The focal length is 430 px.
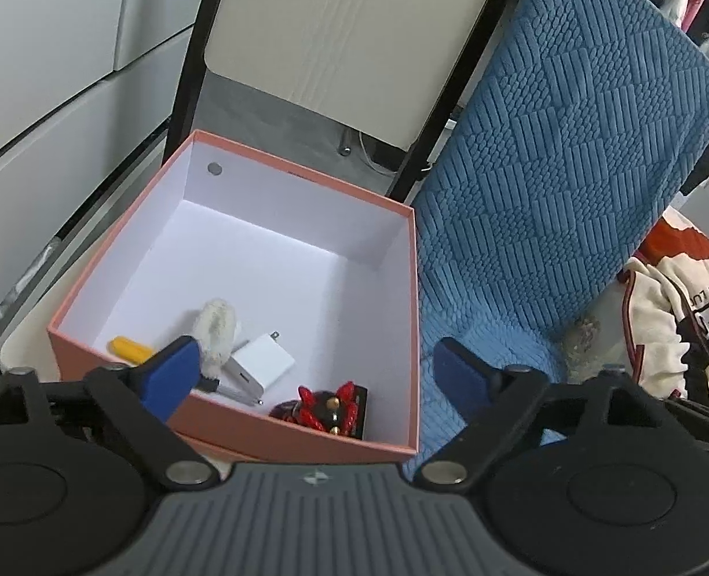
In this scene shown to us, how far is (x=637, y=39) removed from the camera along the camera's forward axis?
1.298ft

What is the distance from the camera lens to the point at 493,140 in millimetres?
502

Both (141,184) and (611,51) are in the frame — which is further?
(141,184)

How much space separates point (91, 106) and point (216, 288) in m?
0.321

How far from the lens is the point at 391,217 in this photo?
575 mm

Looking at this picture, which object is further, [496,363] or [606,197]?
[496,363]

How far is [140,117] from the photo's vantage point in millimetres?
681

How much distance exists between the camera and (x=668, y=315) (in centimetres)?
55.9

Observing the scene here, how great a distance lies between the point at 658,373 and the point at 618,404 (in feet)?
1.832

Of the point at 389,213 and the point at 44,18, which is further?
the point at 389,213

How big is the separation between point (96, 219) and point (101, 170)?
94mm

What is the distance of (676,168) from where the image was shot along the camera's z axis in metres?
0.488

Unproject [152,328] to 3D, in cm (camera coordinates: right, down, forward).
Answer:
(-21.5, 4.7, 43.1)

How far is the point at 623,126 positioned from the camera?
47.2 centimetres

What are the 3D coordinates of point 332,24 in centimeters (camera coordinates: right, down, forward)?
(-2.1, -31.2, 44.9)

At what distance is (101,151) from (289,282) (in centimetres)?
38.1

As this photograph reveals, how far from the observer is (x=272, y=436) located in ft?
1.076

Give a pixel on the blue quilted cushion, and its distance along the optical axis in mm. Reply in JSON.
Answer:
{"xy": [551, 204], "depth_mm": 556}
